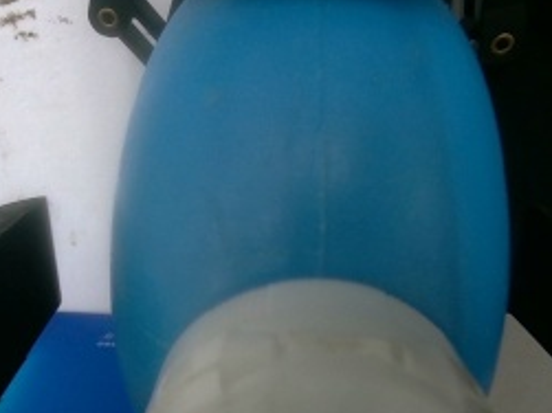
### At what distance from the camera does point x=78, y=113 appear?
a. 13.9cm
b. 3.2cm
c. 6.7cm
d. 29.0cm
d.

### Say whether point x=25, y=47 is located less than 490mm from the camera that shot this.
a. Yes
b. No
a.

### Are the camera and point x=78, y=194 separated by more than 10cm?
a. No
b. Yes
b.

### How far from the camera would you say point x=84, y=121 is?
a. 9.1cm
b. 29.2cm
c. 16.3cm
b.

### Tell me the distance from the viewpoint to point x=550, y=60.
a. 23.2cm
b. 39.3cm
b.

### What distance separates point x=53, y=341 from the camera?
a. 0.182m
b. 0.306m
b.

